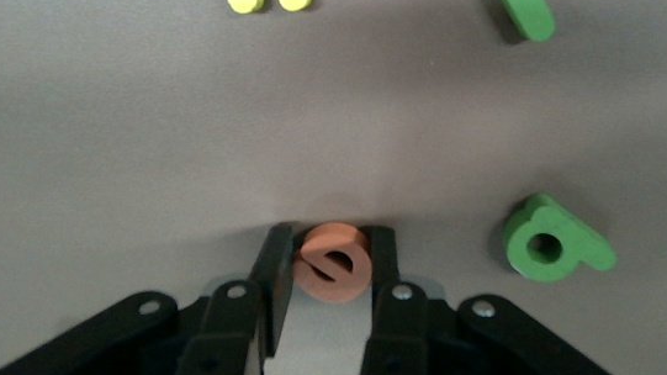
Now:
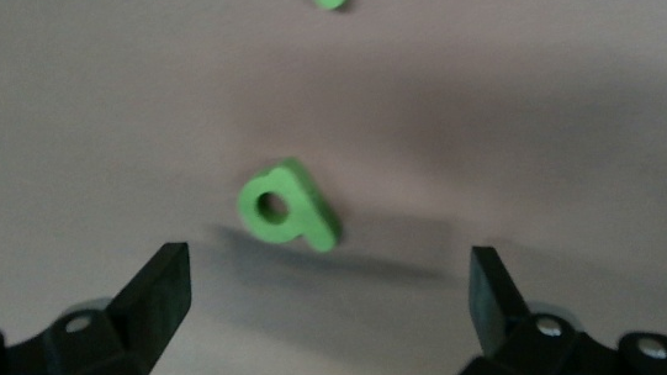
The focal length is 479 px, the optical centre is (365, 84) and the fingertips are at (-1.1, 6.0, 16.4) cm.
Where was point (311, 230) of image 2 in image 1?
[588, 253]
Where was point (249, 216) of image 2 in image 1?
[525, 264]
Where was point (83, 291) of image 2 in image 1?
out of view
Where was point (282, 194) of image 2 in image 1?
[551, 231]
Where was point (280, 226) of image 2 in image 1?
[558, 261]
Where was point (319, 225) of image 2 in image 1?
[596, 244]
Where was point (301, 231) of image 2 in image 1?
[579, 258]
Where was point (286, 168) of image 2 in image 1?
[546, 205]
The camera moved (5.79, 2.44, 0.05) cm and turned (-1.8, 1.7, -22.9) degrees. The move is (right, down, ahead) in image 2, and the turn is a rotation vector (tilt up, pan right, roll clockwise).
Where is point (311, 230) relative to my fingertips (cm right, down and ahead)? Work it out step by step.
Same point in image 1: (588, 253)
Lens distortion: small
Corrected for the turn = (588, 253) rotated by (1.8, -1.7, 22.9) degrees = (491, 303)
Shift in x = 491 − 311 = 180 px
Pixels from centre = 491 − 365 = 126 px
Depth = (focal length × move right − pixels from centre × move ahead) ÷ shift = (479 × 5.79 − 126 × 0.05) ÷ 180 = (2773.41 − 6.3) ÷ 180 = 2767.11 ÷ 180 = 15.4 cm
Right of the camera = (x − centre x) × depth ÷ focal length = (311 − 365) × 15.4 ÷ 479 = -1.7 cm
Down from the camera = (y − centre y) × depth ÷ focal length = (230 − 84) × 15.4 ÷ 479 = 4.7 cm
From the fingertips = (right, down, depth) − fingertips = (-1.7, 4.7, 15.4) − (-1.1, 6.0, 16.4) = (-0.6, -1.3, -1.0) cm
Between the fingers? maybe
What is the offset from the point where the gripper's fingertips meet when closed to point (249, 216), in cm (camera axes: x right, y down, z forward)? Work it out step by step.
Same point in image 1: (525, 264)
Lens distortion: small
Corrected for the turn = (525, 264) rotated by (1.8, -1.7, 22.9) degrees = (430, 290)
Shift in x = 430 − 249 = 181 px
Pixels from centre = 430 − 365 = 65 px
Depth = (focal length × move right − pixels from centre × move ahead) ÷ shift = (479 × 5.79 − 65 × 0.05) ÷ 181 = (2773.41 − 3.25) ÷ 181 = 2770.16 ÷ 181 = 15.3 cm
Right of the camera = (x − centre x) × depth ÷ focal length = (249 − 365) × 15.3 ÷ 479 = -3.7 cm
Down from the camera = (y − centre y) × depth ÷ focal length = (216 − 84) × 15.3 ÷ 479 = 4.2 cm
From the fingertips = (right, down, depth) − fingertips = (-3.7, 4.2, 15.3) − (-1.1, 6.0, 16.4) = (-2.6, -1.8, -1.1) cm
Between the fingers? no
